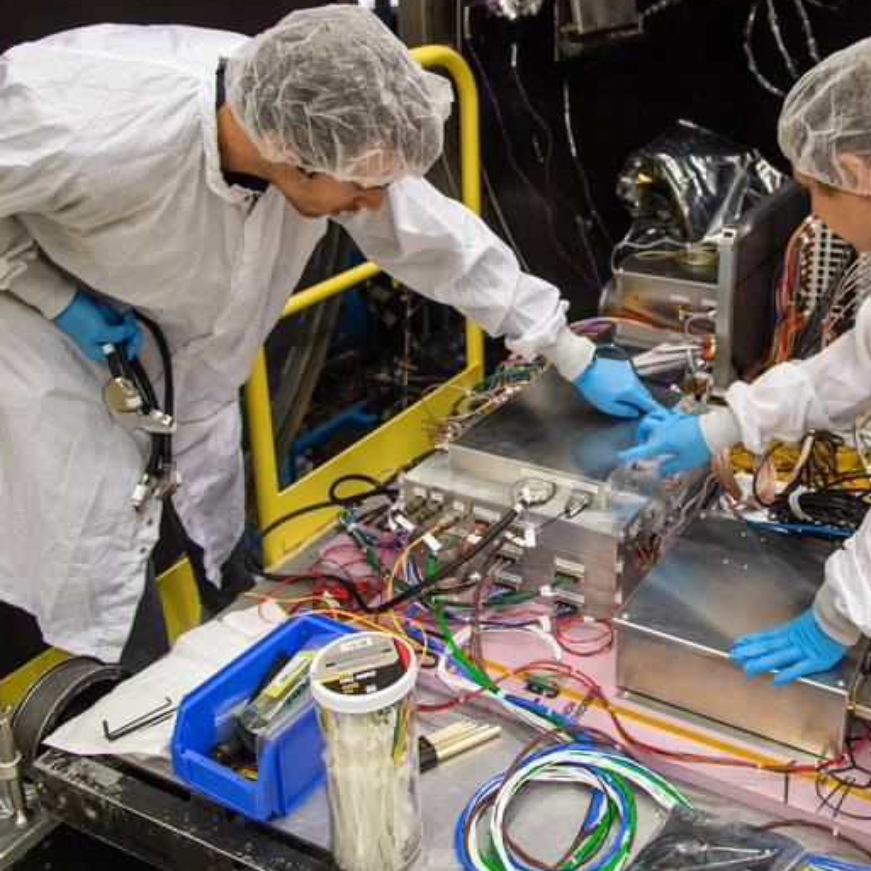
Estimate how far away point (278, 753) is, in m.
0.977
